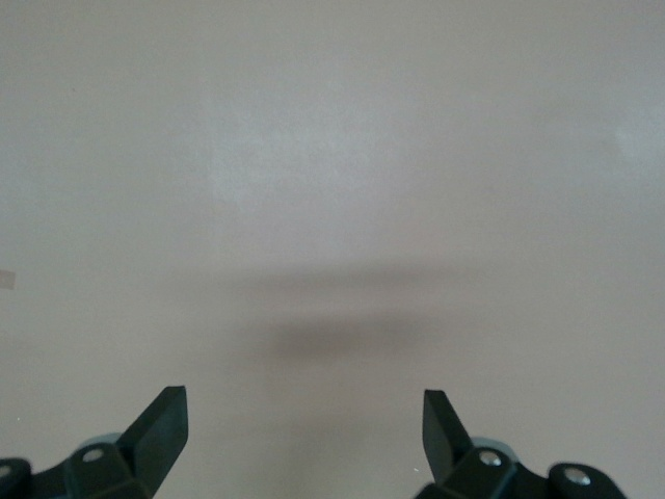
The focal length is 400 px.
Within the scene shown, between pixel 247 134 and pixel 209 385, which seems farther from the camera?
pixel 209 385

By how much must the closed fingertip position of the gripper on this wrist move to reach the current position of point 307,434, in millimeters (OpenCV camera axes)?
(-29, 201, 406)

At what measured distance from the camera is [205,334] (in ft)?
1.794

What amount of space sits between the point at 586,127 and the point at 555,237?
15.5 centimetres

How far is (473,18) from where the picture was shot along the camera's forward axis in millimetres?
520

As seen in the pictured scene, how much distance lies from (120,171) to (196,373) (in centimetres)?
28.9

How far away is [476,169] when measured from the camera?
0.542 meters

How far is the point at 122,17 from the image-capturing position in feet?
1.633

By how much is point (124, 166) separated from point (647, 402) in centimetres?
81.3

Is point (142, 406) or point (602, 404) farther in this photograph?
point (602, 404)

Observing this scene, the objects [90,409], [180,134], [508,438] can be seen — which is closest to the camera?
[180,134]

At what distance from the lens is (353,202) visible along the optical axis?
0.538 metres

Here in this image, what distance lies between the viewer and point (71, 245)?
524mm

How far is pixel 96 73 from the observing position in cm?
50.3

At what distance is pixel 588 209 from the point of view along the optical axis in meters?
0.556

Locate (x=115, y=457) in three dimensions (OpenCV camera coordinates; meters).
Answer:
(-0.059, 0.056, 0.107)

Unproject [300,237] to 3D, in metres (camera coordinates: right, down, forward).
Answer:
(-0.046, -0.018, 0.539)

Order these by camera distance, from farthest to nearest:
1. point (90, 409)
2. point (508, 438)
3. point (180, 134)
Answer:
point (508, 438), point (90, 409), point (180, 134)

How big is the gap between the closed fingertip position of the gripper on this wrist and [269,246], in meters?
0.387

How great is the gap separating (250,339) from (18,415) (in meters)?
0.334

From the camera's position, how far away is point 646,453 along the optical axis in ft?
1.972

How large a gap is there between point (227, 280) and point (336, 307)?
0.152 metres

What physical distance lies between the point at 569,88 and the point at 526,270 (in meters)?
0.252

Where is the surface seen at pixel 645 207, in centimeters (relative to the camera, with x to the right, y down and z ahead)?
(43.7, -6.2, 56.0)

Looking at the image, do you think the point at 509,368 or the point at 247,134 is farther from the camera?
the point at 509,368

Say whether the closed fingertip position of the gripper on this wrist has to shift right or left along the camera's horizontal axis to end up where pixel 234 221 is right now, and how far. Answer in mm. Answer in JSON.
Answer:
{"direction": "left", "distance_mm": 123}

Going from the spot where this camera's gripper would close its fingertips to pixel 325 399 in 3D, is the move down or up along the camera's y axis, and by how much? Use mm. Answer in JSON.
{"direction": "down", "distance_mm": 150}
